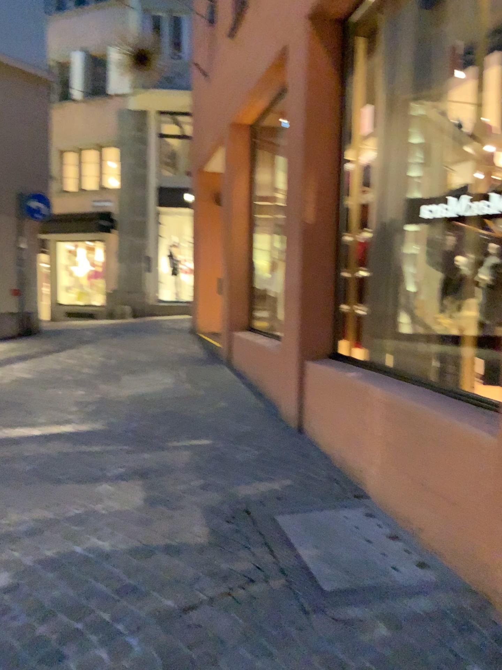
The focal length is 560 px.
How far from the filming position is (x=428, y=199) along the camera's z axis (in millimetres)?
3533

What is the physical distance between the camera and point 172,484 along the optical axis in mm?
3418

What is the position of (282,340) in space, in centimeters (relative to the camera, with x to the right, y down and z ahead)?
(27, 11, 472)

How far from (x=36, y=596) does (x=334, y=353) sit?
2.69 metres

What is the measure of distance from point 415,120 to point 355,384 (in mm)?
1742

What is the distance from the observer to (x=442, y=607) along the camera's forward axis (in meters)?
2.15

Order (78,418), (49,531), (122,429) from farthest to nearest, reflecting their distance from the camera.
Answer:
(78,418) → (122,429) → (49,531)

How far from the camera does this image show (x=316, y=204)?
14.4 ft

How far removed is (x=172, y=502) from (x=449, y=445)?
1.56 m

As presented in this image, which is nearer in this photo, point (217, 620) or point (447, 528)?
point (217, 620)

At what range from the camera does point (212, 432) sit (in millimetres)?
4430

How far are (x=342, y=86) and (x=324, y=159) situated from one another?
0.55 metres

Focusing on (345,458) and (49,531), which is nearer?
(49,531)

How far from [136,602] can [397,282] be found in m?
2.56

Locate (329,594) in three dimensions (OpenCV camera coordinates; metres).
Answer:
(0.32, 1.06, 2.23)

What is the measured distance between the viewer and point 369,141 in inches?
171

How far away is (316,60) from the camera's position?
427 cm

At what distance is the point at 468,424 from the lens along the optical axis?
2.36 meters

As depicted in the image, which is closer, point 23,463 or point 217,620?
point 217,620

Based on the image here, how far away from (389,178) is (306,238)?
800 millimetres

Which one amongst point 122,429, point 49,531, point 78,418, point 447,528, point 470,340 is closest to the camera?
point 447,528

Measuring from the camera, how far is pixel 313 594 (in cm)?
224

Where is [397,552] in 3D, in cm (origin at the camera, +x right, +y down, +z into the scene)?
(68, 104, 258)
